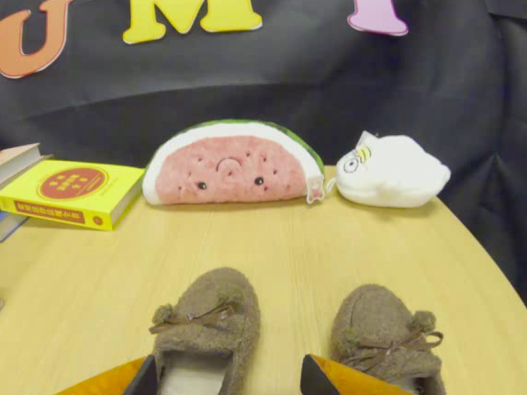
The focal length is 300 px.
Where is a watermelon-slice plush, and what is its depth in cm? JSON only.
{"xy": [230, 161], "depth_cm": 43.4}
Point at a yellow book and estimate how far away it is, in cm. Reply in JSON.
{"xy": [75, 193], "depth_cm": 45.2}
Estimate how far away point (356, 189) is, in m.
0.431
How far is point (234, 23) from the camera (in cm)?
54.0
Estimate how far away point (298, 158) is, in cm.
43.1
